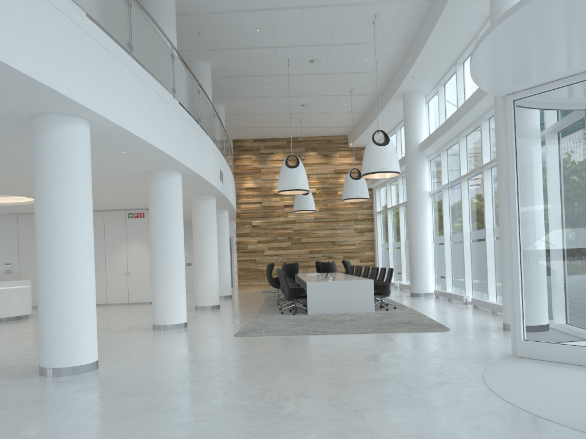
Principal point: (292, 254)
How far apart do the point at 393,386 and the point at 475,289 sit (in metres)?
8.44

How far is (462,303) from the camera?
1259cm

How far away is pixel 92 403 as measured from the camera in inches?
186

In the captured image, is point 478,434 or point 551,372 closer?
point 478,434

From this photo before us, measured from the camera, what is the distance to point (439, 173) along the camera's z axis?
15196mm

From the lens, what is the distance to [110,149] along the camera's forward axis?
26.1ft

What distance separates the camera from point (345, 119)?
65.5 feet

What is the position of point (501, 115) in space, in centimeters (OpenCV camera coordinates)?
(330, -222, 806)

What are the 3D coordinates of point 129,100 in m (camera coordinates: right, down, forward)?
(-2.25, -2.12, 6.98)

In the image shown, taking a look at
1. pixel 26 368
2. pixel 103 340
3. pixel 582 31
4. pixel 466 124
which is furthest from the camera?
pixel 466 124

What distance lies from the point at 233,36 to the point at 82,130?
726 cm

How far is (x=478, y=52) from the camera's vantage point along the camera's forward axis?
186 inches

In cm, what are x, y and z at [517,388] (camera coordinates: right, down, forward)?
(205, 123, 465)

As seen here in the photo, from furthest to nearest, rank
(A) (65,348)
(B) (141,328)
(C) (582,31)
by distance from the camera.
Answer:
(B) (141,328), (A) (65,348), (C) (582,31)

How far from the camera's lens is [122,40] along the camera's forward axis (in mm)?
6925

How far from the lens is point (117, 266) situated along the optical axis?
1643cm

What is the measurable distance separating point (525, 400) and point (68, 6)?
602cm

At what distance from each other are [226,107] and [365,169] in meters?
8.33

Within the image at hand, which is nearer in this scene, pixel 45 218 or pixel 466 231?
pixel 45 218

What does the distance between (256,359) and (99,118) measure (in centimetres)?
359

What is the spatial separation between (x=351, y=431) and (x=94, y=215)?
48.3 feet

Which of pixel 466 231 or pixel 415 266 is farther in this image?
pixel 415 266

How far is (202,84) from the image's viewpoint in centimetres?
1366
